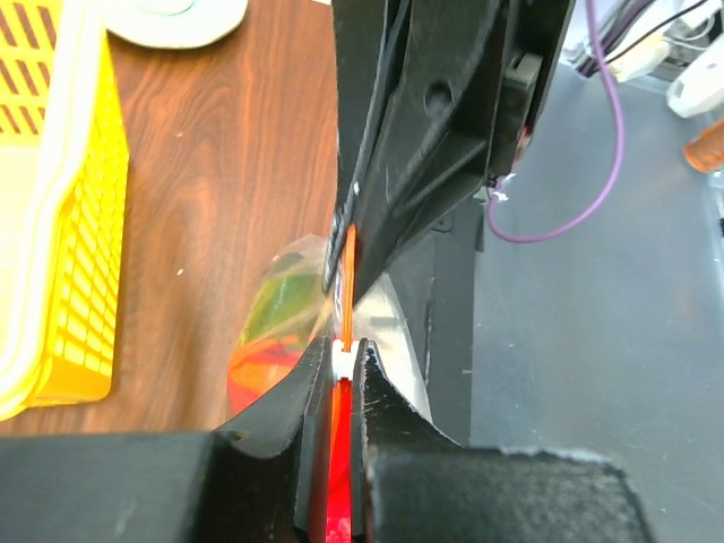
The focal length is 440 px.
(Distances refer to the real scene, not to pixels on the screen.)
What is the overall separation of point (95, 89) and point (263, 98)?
0.34 metres

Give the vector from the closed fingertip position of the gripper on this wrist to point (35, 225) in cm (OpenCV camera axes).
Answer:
(-13.0, -4.5, 3.2)

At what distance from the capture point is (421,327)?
0.47 m

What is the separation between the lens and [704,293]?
23.34 inches

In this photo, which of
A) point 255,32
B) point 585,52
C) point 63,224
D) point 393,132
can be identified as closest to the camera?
point 393,132

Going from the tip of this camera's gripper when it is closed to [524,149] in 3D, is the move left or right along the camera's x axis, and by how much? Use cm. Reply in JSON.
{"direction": "right", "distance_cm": 7.0}

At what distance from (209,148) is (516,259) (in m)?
0.38

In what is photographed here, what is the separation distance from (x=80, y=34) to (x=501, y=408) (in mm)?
452

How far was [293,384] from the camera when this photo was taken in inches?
4.07

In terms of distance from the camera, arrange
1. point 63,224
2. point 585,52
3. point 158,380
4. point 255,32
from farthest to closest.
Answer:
point 585,52
point 255,32
point 158,380
point 63,224

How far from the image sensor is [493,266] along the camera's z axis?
0.52 m

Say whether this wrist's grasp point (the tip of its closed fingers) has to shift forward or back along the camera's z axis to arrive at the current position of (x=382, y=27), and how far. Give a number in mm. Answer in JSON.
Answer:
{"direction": "back", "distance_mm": 26}

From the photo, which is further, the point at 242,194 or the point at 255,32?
the point at 255,32

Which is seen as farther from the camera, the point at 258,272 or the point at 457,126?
the point at 258,272

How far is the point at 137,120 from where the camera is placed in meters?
0.48

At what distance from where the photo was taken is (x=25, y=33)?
1.115ft

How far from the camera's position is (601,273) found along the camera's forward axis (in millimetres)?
559

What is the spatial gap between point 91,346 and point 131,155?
0.24 metres

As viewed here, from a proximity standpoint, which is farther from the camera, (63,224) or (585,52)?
(585,52)

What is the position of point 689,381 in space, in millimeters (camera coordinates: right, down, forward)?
(391, 130, 533)

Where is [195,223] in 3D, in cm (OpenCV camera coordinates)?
(-17.9, -5.3, 45.1)

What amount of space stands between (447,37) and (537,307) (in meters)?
0.45

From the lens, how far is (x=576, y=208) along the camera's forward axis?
0.59m

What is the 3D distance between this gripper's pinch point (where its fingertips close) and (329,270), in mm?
29

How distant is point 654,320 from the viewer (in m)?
0.55

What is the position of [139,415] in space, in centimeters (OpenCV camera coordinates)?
(-19.8, 12.1, 37.6)

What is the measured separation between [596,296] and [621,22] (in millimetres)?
410
